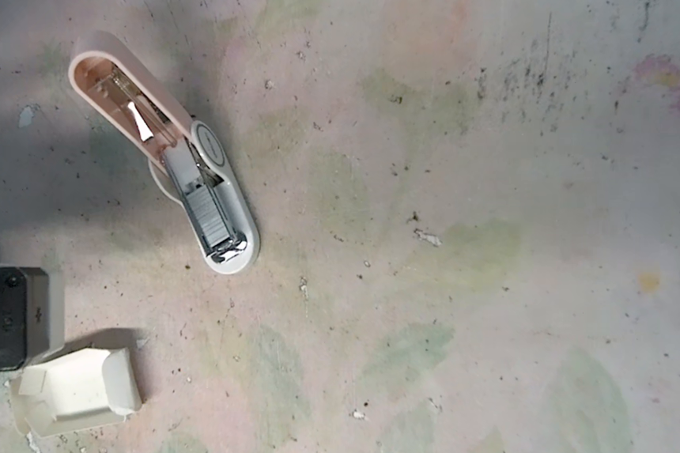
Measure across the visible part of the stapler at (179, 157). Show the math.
Real span ≈ 11.0 cm
Edges: (87, 36), (256, 257)
Span in pixels = √((256 - 87)² + (257 - 36)²) = 278 px
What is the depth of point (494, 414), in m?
0.217
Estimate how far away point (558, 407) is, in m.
0.210
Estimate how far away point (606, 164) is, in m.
0.207
